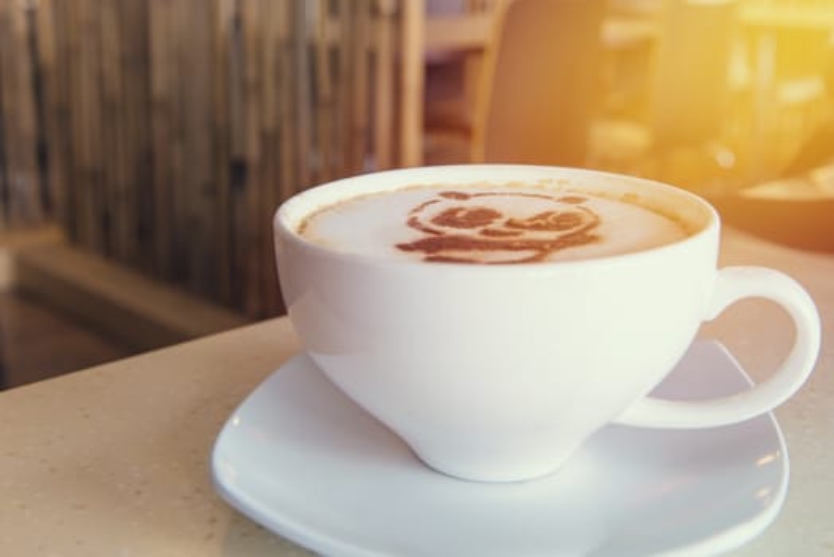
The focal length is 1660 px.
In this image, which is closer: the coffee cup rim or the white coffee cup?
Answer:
white coffee cup
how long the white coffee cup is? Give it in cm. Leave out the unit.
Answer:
11.5
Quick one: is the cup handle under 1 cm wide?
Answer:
no
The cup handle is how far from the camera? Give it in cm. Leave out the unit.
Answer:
38.7
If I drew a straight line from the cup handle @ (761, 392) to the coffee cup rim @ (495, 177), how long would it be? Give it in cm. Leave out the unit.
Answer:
9.9
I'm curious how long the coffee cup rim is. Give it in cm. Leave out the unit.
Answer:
11.0
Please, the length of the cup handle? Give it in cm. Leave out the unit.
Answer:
4.3
